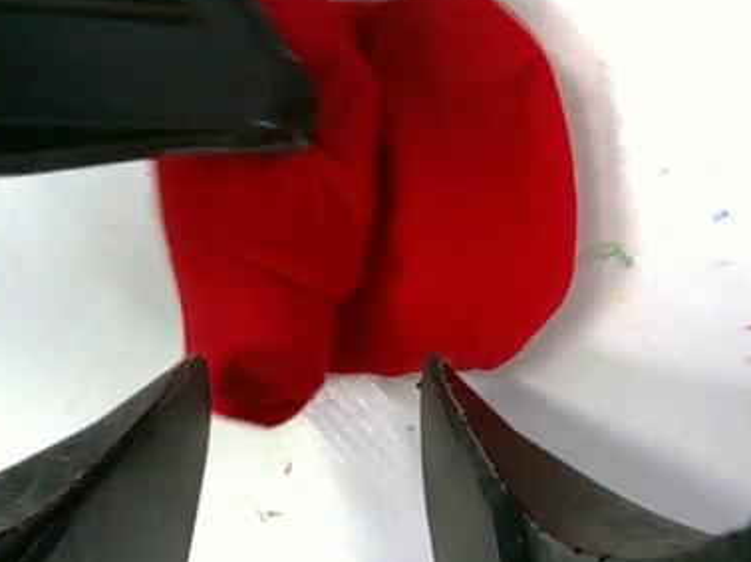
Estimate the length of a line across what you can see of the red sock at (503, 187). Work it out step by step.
True span ≈ 3.9 cm
Edge pixels: (380, 181), (575, 192)
Apparent span = sqrt((575 - 380)^2 + (192 - 181)^2) = 195 px
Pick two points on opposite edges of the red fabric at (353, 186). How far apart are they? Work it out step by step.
True span ≈ 8.1 cm
Edge pixels: (166, 222), (570, 145)
Apparent span = sqrt((570 - 166)^2 + (222 - 145)^2) = 411 px
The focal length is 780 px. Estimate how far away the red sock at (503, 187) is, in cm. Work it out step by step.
Distance = focal length * true span / apparent span = 780 * 3.9 / 195 = 15.6 cm
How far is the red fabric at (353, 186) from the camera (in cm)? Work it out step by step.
Distance = focal length * true span / apparent span = 780 * 8.1 / 411 = 15.4 cm
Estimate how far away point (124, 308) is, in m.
0.217
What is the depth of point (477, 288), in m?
0.157
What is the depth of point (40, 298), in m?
0.233
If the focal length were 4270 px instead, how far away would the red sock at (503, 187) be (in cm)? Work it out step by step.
Distance = focal length * true span / apparent span = 4270 * 3.9 / 195 = 85.4 cm
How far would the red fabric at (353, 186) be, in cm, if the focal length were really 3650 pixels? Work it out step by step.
Distance = focal length * true span / apparent span = 3650 * 8.1 / 411 = 71.9 cm
